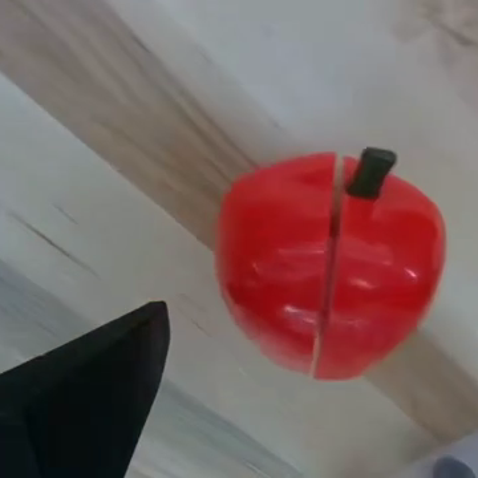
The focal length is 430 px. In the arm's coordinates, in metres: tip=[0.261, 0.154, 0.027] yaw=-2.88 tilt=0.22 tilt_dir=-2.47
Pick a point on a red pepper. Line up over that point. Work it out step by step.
Red pepper: at (331, 263)
Going straight down, the gripper lands at: (325, 317)
Error right in the picture ≈ -0.003 m
Error up in the picture ≈ 0.018 m
Picture right, in the arm's axes = (cos(yaw), sin(yaw)) = (cos(-2.88), sin(-2.88)) = (-0.966, -0.259)
Picture up, in the arm's axes = (-sin(yaw), cos(yaw)) = (0.259, -0.966)
Move = error right · picture right + error up · picture up = -0.003 · (-0.966, -0.259) + 0.018 · (0.259, -0.966) = (0.008, -0.017) m
Goal = tip + move = (0.261, 0.154) + (0.008, -0.017) = (0.269, 0.137) m
Length of the move = √(0.008² + (-0.017)²) = 0.019 m
Already lined up (within 0.02 m)? 0.019 < 0.02, so yes
